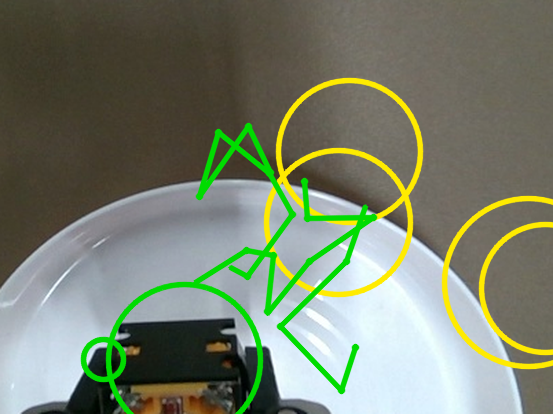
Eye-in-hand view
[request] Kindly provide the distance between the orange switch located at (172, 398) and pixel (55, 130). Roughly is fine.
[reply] 10 cm
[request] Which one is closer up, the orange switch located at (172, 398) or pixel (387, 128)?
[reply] the orange switch located at (172, 398)
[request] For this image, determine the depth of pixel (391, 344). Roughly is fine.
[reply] 19 cm
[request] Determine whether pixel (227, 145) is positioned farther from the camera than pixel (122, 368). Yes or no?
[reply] yes
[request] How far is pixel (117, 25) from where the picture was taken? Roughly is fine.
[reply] 16 cm
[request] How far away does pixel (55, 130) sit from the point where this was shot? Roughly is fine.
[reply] 17 cm
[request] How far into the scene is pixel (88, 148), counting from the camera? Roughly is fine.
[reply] 17 cm
